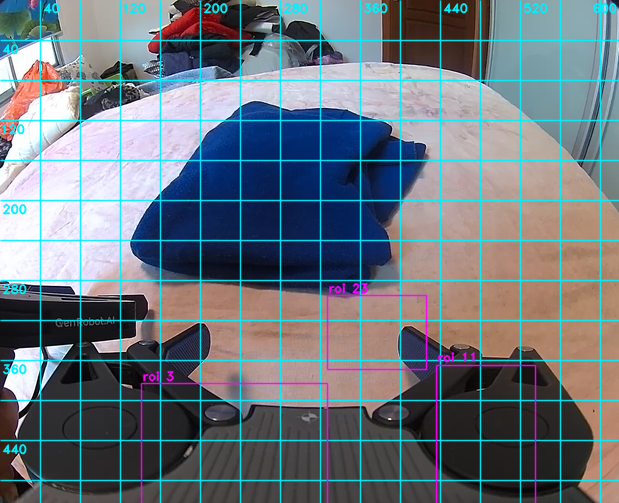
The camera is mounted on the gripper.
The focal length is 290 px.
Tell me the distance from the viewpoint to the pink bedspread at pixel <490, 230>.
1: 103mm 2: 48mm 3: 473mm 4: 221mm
4
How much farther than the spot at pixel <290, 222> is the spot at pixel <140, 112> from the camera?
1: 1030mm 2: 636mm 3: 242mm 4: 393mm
4
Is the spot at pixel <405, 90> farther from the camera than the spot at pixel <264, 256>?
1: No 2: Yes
2
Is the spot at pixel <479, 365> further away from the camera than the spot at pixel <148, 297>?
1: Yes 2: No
2
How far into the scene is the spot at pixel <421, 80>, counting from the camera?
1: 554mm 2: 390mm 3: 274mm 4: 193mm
1
